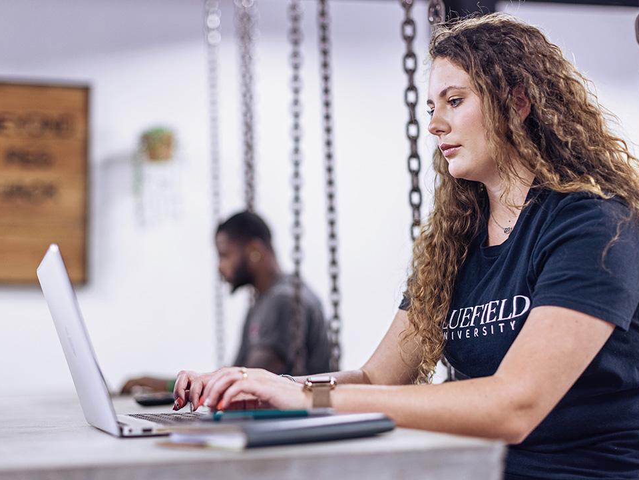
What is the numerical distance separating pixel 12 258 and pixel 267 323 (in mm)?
1885

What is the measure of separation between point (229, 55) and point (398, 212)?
143 cm

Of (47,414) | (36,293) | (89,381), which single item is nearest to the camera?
(89,381)

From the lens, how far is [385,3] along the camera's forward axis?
18.7 ft

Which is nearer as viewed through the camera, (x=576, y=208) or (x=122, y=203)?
(x=576, y=208)

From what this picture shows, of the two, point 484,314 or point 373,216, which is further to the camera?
point 373,216

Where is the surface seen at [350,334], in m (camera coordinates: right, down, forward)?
(0.19, 0.58, 5.41)

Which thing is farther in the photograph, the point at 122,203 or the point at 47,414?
the point at 122,203

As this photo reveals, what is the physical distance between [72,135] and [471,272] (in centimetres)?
382

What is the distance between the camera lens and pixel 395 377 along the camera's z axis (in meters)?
1.80

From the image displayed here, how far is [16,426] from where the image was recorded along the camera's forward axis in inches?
55.2

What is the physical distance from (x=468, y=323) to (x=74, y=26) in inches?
166

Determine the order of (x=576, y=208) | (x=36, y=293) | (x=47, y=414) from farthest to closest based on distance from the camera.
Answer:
(x=36, y=293), (x=47, y=414), (x=576, y=208)

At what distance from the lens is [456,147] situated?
1.64 meters

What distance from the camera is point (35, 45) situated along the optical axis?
16.7 feet

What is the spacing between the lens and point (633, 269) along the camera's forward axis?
1348mm

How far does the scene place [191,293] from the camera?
17.1ft

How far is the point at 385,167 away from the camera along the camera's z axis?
5504 mm

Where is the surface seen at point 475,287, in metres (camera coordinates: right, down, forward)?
(0.28, 0.09, 1.61)

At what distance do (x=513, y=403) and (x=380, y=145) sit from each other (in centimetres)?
439

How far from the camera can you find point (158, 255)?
5163 mm

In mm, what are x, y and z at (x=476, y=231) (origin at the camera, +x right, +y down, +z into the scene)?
(306, -18, 1717)

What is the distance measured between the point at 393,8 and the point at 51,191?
2.47 meters
